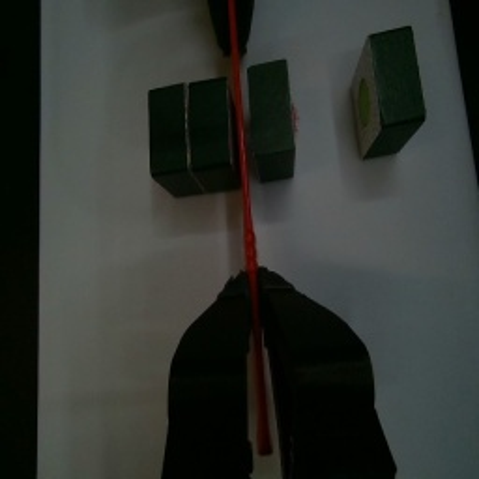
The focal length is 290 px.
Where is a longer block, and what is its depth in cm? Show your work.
Location: (274, 146)
Edges: (251, 122), (290, 119)
Apparent size = sqrt((290 - 251)**2 + (122 - 119)**2) = 39 px
Real size ~ 1.7 cm
Depth = focal length * real size / apparent size = 290 * 1.7 / 39 = 12.6 cm
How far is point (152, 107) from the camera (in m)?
0.136
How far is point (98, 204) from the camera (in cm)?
18.0
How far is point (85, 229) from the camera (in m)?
0.179
